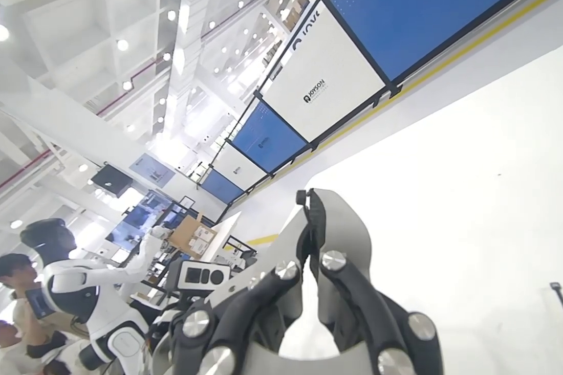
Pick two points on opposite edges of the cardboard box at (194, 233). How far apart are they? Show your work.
Actual size ≈ 21.5 cm
Edge pixels: (182, 251), (201, 223)
Size in pixels = √((201 - 182)² + (251 - 223)²) = 34 px
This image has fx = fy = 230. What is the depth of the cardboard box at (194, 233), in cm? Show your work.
Distance from the camera = focal length · actual size / size in pixels = 230 · 21.5 / 34 = 145.4 cm
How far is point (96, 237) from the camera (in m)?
5.179
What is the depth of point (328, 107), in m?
2.641
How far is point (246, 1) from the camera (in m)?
6.080
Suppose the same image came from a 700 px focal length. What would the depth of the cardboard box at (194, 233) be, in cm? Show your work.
Distance from the camera = focal length · actual size / size in pixels = 700 · 21.5 / 34 = 442.6 cm
